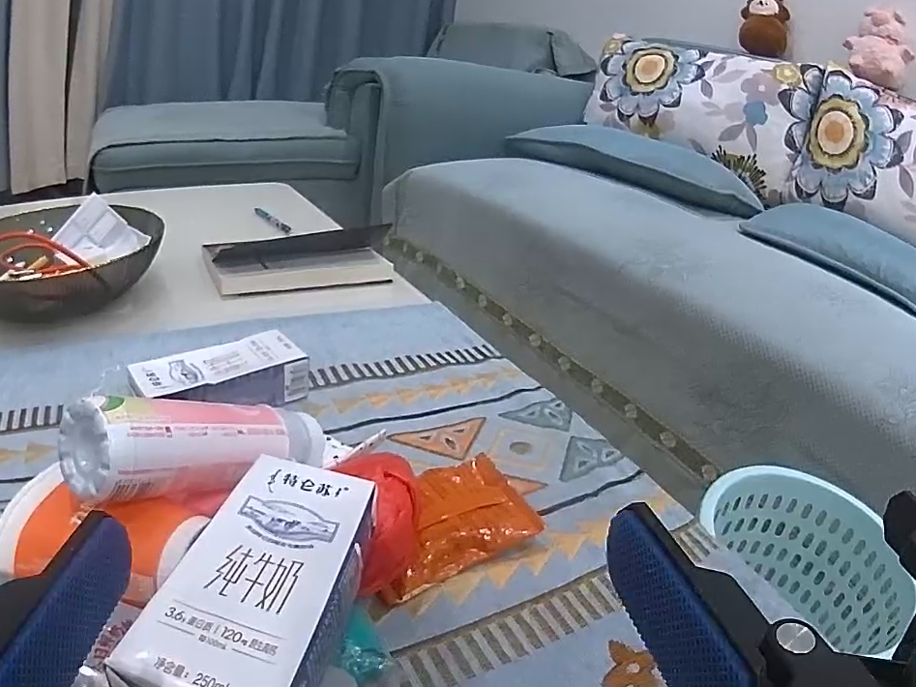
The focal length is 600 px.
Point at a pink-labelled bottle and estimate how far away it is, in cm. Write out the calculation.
Location: (188, 441)
Opposite edges: (190, 401), (195, 497)
Size in the image = √((195 - 190)² + (497 - 401)²) = 96 px
True size ≈ 4.9 cm
Distance from the camera = focal length × true size / size in the image = 600 × 4.9 / 96 = 30.6 cm
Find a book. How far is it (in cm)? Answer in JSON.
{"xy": [294, 267], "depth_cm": 70.4}
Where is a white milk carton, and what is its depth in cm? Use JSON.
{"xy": [246, 611], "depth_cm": 17.5}
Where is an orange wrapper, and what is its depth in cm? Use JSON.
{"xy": [468, 519], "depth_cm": 34.3}
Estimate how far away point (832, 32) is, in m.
1.050
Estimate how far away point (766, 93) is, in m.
1.068
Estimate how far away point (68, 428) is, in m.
0.260
